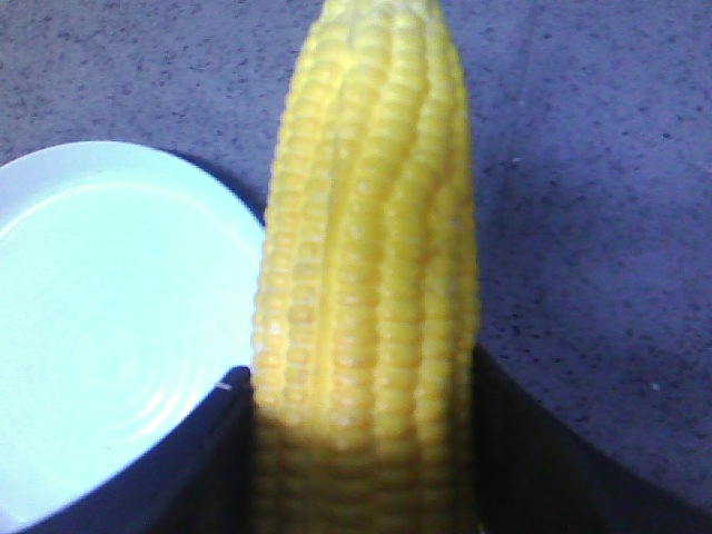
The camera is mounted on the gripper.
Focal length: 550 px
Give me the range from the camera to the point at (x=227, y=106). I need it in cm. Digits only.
25.5
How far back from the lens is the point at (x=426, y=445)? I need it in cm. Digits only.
8.1
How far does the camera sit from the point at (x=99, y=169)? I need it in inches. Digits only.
9.6
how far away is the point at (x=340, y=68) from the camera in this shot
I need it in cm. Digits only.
10.9
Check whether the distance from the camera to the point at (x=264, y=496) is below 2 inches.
No
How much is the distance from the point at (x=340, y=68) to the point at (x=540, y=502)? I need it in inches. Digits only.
3.3
